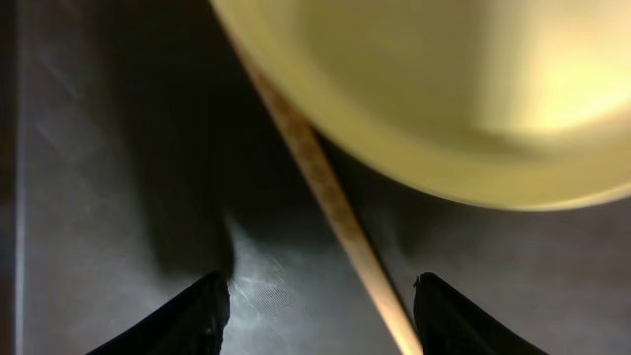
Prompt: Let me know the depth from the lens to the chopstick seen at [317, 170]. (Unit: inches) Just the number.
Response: 3.7

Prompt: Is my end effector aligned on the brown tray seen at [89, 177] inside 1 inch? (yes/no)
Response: no

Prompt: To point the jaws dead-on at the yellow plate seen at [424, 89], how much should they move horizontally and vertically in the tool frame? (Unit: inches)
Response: right: 1.3 and up: 2.1

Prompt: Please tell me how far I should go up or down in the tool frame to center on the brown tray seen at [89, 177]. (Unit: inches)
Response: up: 1.3

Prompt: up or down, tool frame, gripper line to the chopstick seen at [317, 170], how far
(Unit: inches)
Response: up: 1.3

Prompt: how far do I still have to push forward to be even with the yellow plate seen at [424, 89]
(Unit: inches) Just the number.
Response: 1.0

